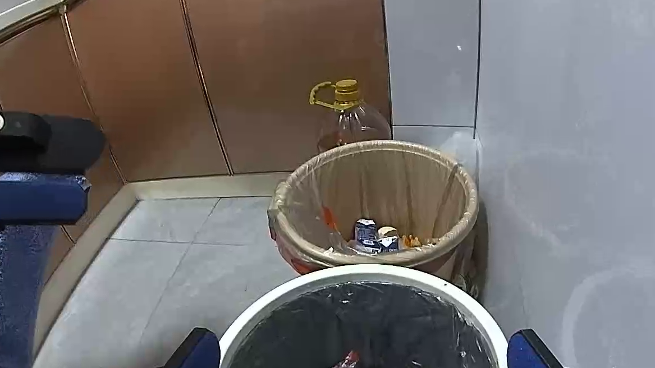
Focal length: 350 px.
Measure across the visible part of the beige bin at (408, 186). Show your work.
True size ≈ 27.7 cm
Opposite edges: (271, 200), (477, 218)
Size in pixels = √((477 - 271)² + (218 - 200)²) = 207 px
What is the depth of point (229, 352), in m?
0.272
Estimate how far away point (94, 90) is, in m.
0.724
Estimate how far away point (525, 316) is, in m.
0.289
